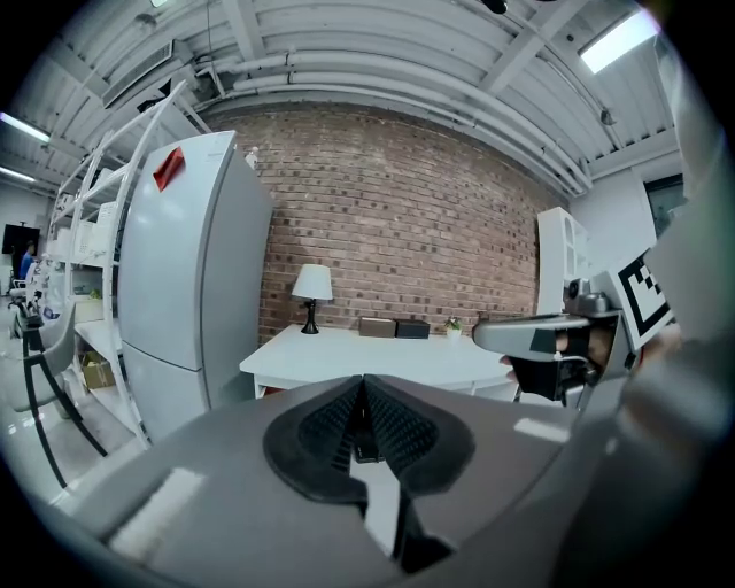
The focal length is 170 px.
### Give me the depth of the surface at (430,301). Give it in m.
1.152 metres

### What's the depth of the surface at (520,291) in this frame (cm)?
129.2 centimetres

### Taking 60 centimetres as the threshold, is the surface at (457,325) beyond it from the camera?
yes

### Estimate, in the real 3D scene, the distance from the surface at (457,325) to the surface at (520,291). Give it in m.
0.911 metres

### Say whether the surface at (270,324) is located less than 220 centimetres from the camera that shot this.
yes

